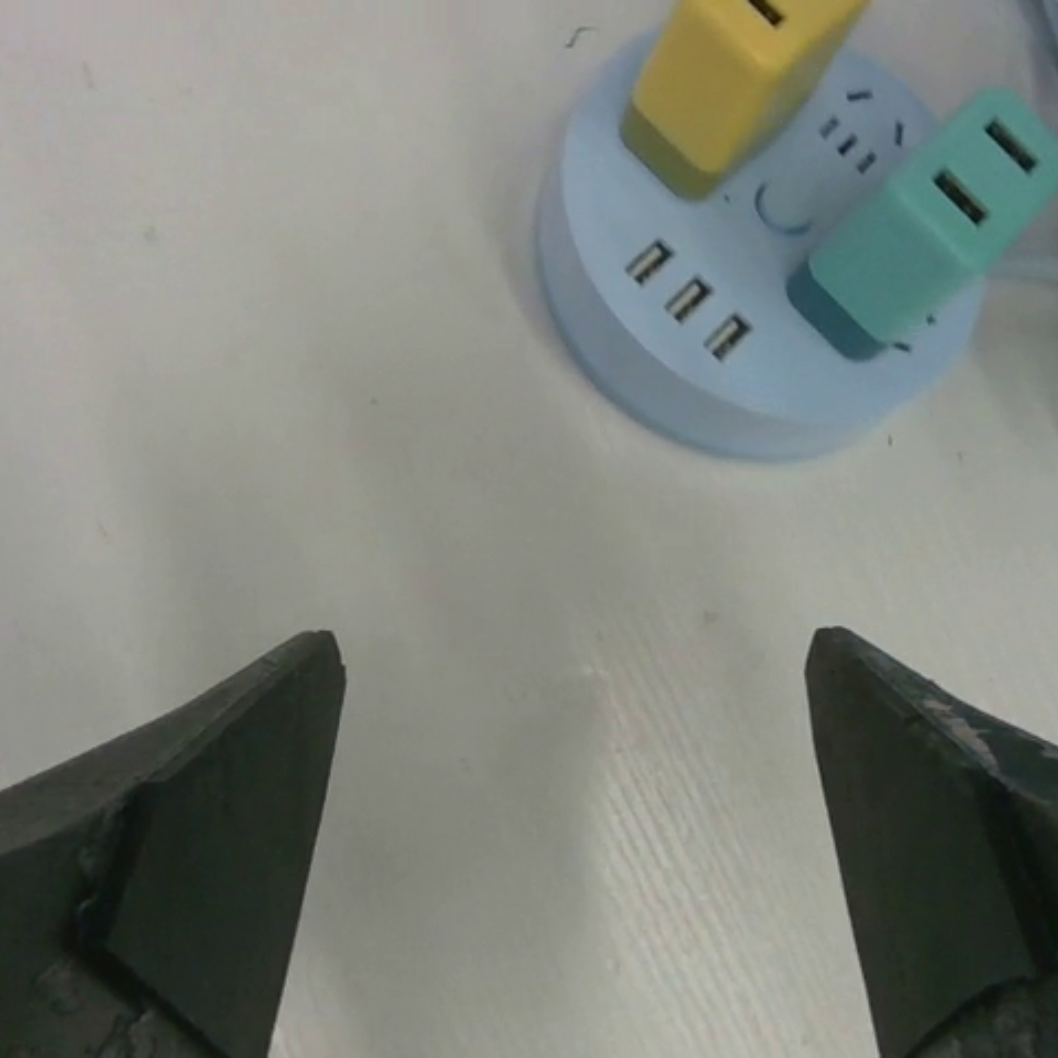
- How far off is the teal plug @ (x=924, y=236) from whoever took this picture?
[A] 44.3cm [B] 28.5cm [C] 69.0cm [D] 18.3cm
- [D]
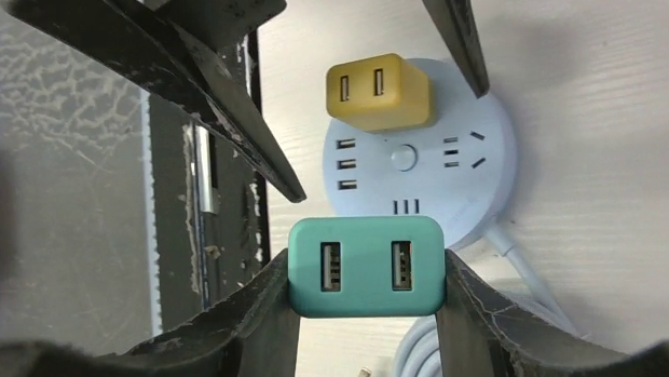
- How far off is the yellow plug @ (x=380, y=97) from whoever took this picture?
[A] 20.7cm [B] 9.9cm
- [A]
